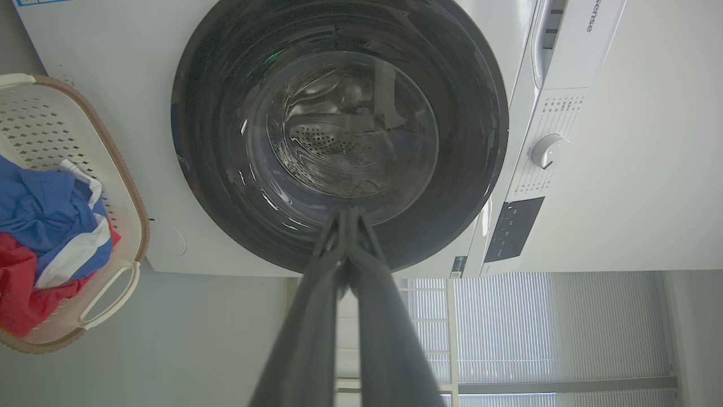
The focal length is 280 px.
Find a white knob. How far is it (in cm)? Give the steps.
Location: (546, 151)
Edge pixels: (540, 167), (559, 135)
Apparent span = √((559 − 540)² + (167 − 135)²) = 37 px
Physical span ≈ 5.6 cm
Depth = focal length × physical span / apparent span = 280 × 5.6 / 37 = 42.4 cm
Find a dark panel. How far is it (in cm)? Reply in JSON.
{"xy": [513, 228], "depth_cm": 53.8}
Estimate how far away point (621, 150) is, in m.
0.457
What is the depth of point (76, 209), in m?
0.366
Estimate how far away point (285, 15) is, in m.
0.326
